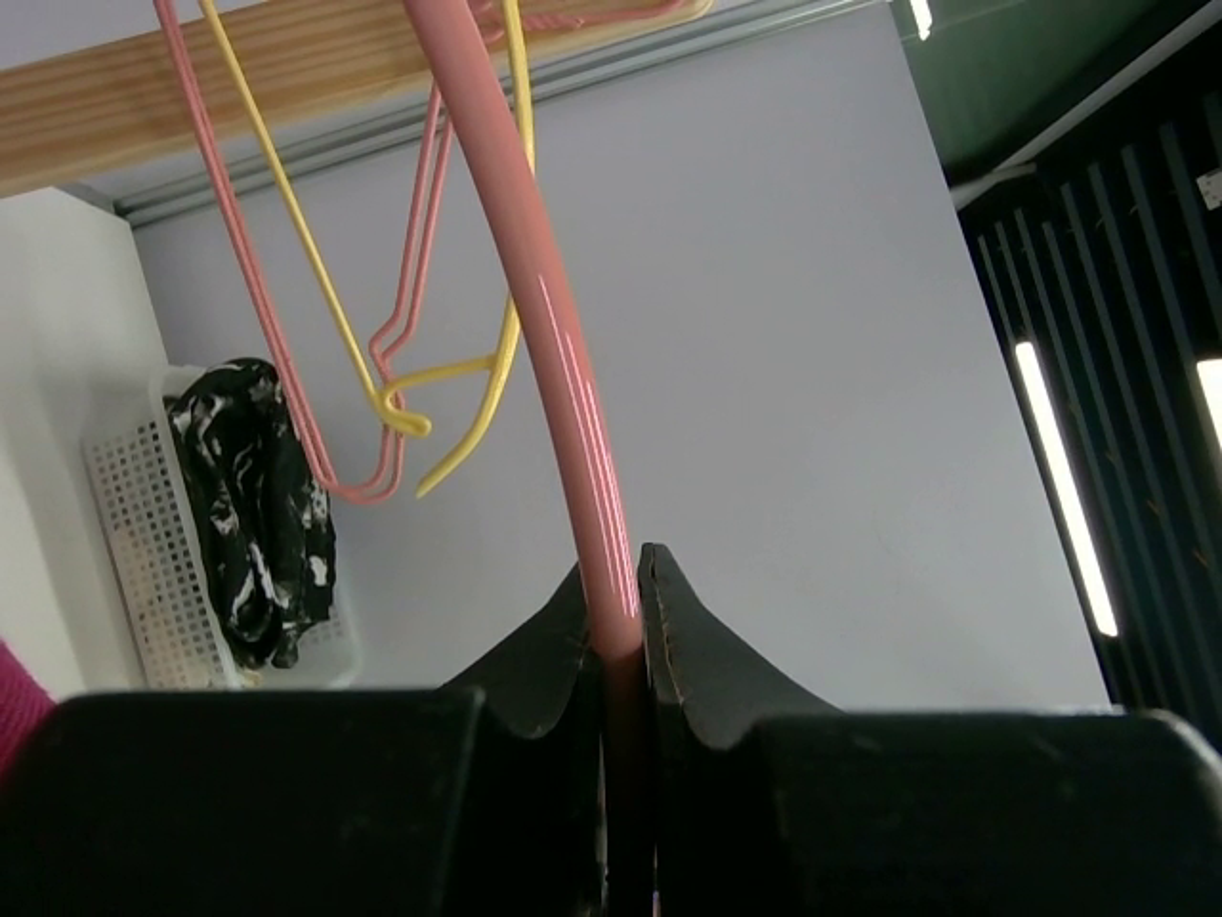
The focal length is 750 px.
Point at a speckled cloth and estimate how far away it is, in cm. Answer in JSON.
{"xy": [260, 507], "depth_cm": 67.9}
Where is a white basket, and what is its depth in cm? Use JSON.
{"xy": [128, 449], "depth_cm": 65.4}
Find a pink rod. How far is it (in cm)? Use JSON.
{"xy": [447, 33], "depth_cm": 8.1}
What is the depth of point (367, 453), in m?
0.899
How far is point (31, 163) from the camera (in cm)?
31.9
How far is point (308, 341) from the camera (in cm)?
90.2
